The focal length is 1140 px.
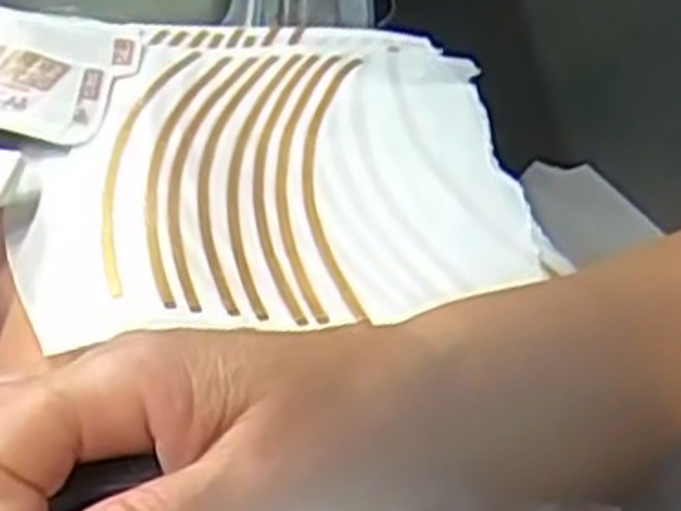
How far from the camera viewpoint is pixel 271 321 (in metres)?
0.467

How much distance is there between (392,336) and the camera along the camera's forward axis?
287 millimetres

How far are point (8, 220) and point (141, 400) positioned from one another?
29.2cm

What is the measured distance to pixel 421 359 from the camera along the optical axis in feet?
0.926

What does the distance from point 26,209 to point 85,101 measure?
85 millimetres

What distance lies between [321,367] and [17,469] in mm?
71

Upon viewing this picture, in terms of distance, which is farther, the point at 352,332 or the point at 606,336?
the point at 606,336

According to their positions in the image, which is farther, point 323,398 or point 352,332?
point 352,332

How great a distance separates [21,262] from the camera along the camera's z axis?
51.1cm

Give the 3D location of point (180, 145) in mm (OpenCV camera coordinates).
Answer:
(-78, -54, 557)

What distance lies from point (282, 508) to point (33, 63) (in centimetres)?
43.1

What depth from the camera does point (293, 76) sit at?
2.075 feet

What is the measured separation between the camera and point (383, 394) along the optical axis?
0.267 meters

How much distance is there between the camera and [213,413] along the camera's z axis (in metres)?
0.252

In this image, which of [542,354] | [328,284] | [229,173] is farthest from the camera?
[229,173]

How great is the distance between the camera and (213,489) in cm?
24.1

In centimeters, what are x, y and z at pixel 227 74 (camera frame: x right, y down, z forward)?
(-6.3, -10.1, 63.4)

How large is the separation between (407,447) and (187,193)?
0.284 metres

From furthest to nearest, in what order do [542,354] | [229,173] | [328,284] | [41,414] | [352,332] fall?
[229,173] > [328,284] > [542,354] > [352,332] > [41,414]

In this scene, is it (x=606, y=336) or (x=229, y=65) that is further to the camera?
(x=229, y=65)

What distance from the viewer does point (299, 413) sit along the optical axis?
252 mm

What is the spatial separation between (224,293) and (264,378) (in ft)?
0.725

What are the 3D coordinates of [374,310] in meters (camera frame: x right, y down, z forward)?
(0.014, 0.023, 0.482)
